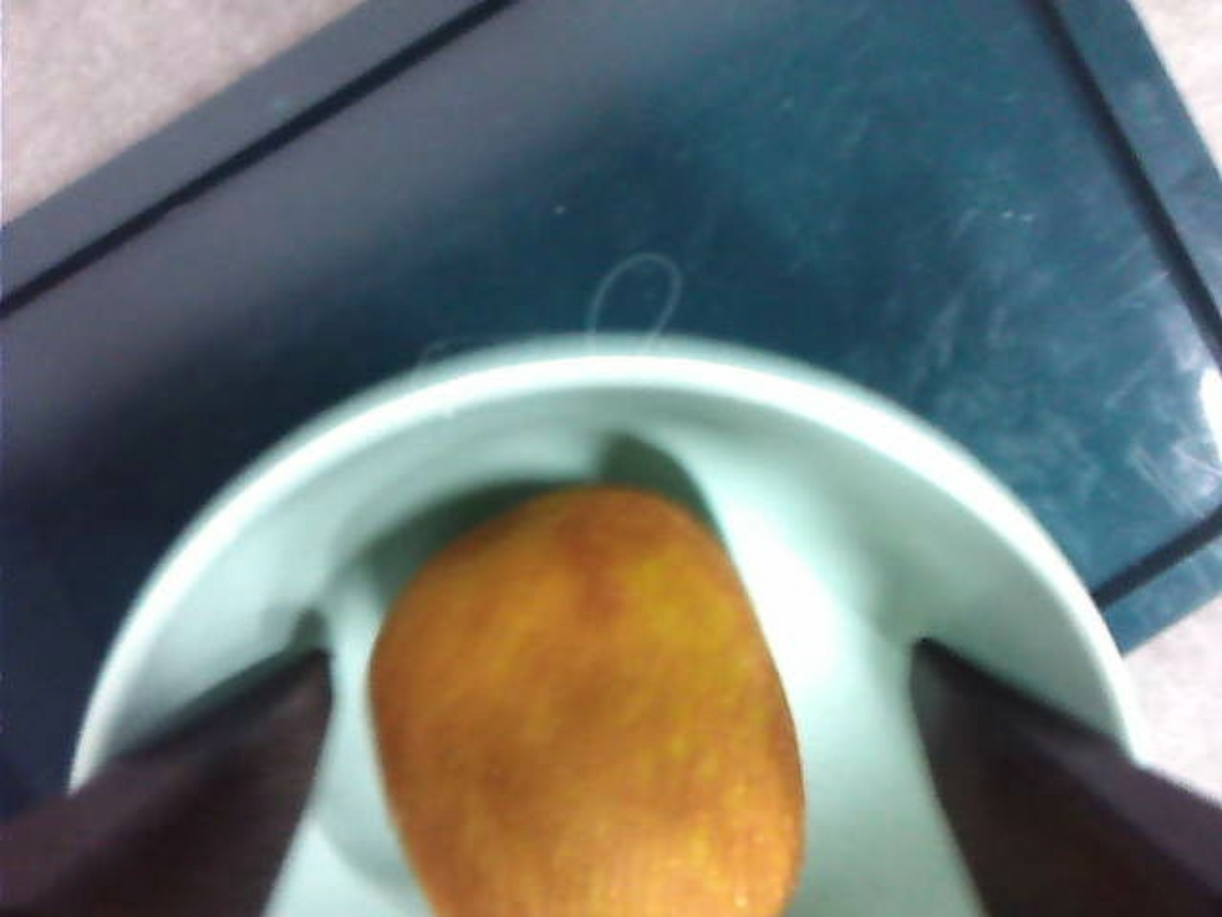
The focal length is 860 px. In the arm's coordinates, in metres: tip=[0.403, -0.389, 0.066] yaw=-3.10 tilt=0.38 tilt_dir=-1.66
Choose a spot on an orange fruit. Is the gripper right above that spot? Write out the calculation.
Orange fruit: at (583, 709)
Where the gripper would land: (632, 668)
Offset right in the picture ≈ -0.007 m
Offset up in the picture ≈ 0.000 m
Picture right, in the arm's axes = (cos(yaw), sin(yaw)) = (cos(-3.10), sin(-3.10)) = (-0.999, -0.042)
Picture up, in the arm's axes = (-sin(yaw), cos(yaw)) = (0.042, -0.999)
Move = offset right · picture right + offset up · picture up = -0.007 · (-0.999, -0.042) + 0.000 · (0.042, -0.999) = (0.007, 0.000) m
Target = tip + move = (0.403, -0.389) + (0.007, 0.000) = (0.410, -0.389) m
Length of the move = √(0.007² + 0.000²) = 0.007 m
Lined up (within 0.02 m)? 0.007 < 0.02, so yes
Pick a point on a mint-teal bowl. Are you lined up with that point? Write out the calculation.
Mint-teal bowl: at (631, 373)
Where the gripper would land: (632, 668)
Offset right in the picture ≈ 0.000 m
Offset up in the picture ≈ 0.042 m
Picture right, in the arm's axes = (cos(yaw), sin(yaw)) = (cos(-3.10), sin(-3.10)) = (-0.999, -0.042)
Picture up, in the arm's axes = (-sin(yaw), cos(yaw)) = (0.042, -0.999)
Move = offset right · picture right + offset up · picture up = 0.000 · (-0.999, -0.042) + 0.042 · (0.042, -0.999) = (0.002, -0.042) m
Target = tip + move = (0.403, -0.389) + (0.002, -0.042) = (0.405, -0.431) m
Length of the move = √(0.002² + (-0.042)²) = 0.042 m
Lined up (within 0.02 m)? 0.042 ≥ 0.02, so no
